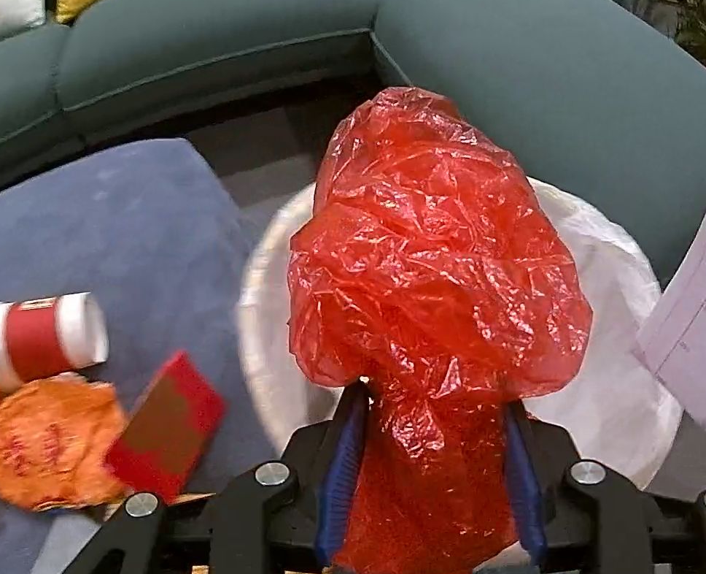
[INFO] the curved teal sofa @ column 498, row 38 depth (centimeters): 66.7
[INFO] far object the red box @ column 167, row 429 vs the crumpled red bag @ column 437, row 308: red box
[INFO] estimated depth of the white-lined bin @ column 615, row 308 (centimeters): 25.9
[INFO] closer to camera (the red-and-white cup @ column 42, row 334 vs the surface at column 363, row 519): surface at column 363, row 519
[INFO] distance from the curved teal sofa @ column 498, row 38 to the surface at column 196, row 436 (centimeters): 74.8
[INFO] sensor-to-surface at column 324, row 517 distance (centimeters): 7.2
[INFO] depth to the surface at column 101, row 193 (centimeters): 39.3
